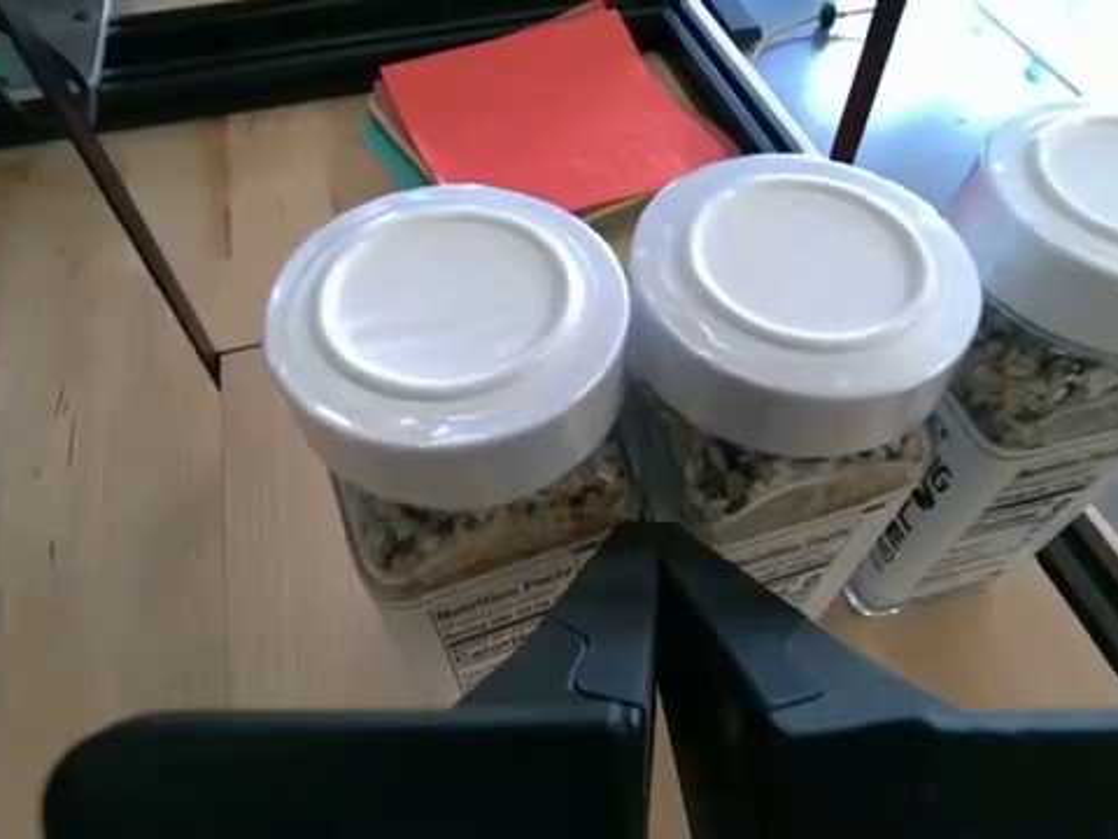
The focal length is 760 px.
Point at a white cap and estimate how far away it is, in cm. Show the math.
Location: (446, 325)
Edges: (266, 348), (620, 348)
Span in the image = 620 - 266 = 354 px
Real span ~ 4.1 cm
Distance from the camera = focal length * real span / span in the image = 760 * 4.1 / 354 = 8.8 cm
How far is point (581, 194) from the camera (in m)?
0.314
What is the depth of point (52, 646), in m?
0.219
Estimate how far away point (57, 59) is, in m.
0.353
